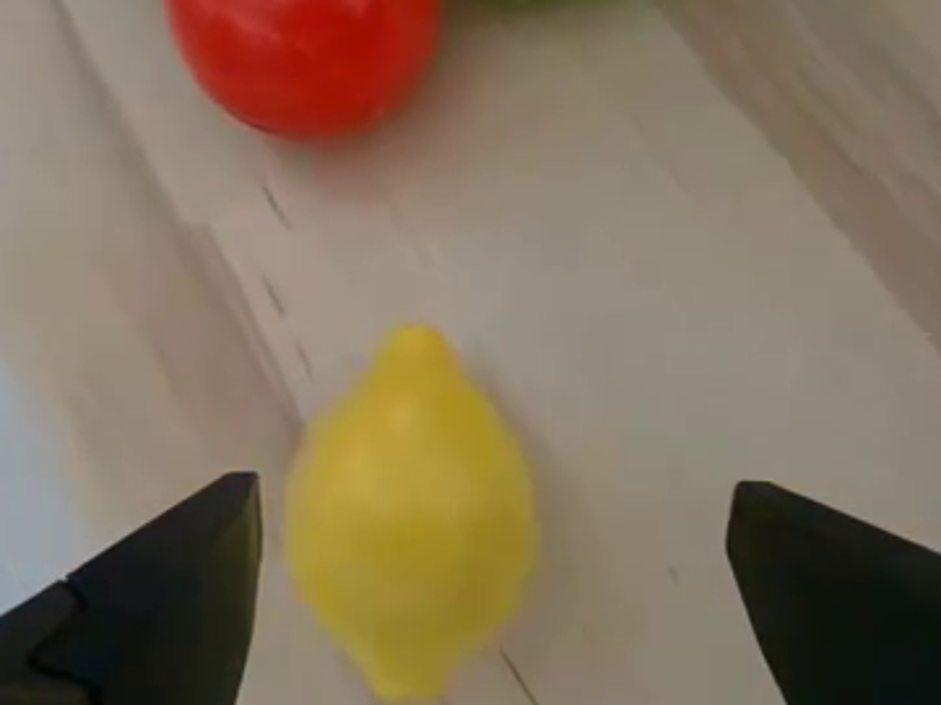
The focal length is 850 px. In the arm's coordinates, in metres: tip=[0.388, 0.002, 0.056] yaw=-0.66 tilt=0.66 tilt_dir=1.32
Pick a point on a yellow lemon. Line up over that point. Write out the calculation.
Yellow lemon: at (412, 532)
Where the gripper would land: (537, 527)
Error right in the image ~ -0.019 m
Error up in the image ~ -0.001 m
Image right, in the arm's axes = (cos(yaw), sin(yaw)) = (cos(-0.66), sin(-0.66)) = (0.790, -0.613)
Image up, in the arm's axes = (-sin(yaw), cos(yaw)) = (0.613, 0.790)
Move = error right * image right + error up * image up = -0.019 * (0.790, -0.613) + (-0.001) * (0.613, 0.790) = (-0.016, 0.011) m
Goal = tip + move = (0.388, 0.002) + (-0.016, 0.011) = (0.372, 0.013) m
Distance to move = sqrt((-0.016)**2 + 0.011**2) = 0.019 m
Lined up to begin with (within 0.02 m)? 0.019 < 0.02, so yes
